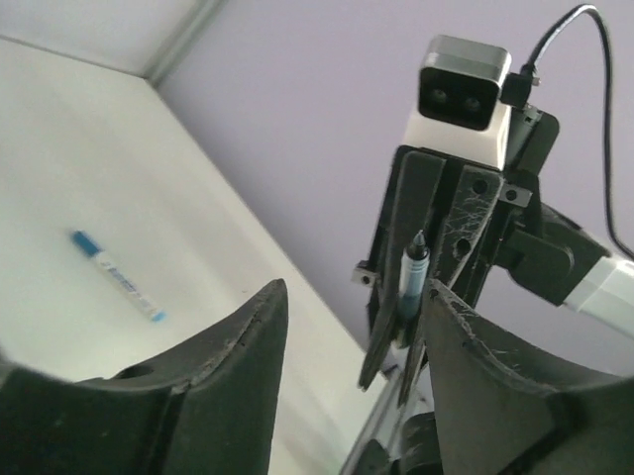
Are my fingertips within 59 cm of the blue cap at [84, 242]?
Yes.
